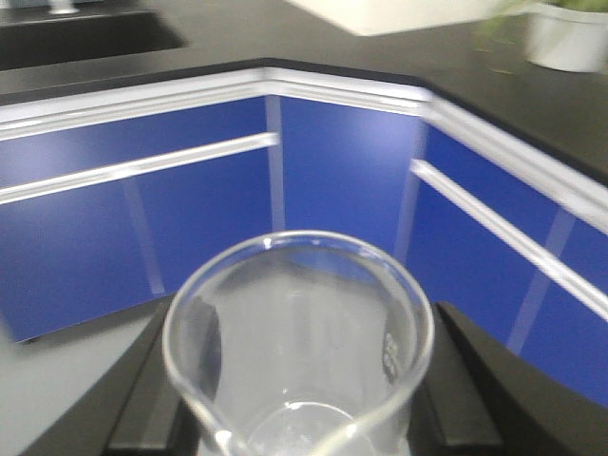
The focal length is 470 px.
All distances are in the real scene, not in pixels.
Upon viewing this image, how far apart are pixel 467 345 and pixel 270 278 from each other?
0.171 feet

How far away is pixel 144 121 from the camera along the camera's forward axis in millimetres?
1080

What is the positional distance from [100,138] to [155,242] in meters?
0.330

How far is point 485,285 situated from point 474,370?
103.1 cm

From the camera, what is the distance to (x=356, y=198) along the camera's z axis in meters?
1.269

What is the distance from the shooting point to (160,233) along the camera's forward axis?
4.120ft

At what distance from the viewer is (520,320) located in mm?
967

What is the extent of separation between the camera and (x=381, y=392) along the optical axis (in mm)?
114

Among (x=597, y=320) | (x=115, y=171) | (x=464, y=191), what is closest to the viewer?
(x=597, y=320)

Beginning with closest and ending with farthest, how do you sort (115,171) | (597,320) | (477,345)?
(477,345)
(597,320)
(115,171)

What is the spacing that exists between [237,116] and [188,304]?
1.108 metres

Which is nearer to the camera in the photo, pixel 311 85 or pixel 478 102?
pixel 478 102

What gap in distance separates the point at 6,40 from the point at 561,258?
1454 millimetres

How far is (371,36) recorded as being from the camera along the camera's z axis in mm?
1226

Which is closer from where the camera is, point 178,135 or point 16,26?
point 178,135

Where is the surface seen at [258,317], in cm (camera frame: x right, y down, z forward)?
(-1.2, 2.8, 12.4)

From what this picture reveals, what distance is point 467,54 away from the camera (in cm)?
112.5

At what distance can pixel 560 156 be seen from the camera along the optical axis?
2.536 feet

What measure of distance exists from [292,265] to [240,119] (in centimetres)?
109.7

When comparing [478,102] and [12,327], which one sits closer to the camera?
[478,102]

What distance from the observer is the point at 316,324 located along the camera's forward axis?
128 millimetres

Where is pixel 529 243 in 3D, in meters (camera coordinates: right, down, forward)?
(0.426, 0.060, 0.892)

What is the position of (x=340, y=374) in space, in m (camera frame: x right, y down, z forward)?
(0.010, 0.044, 0.126)
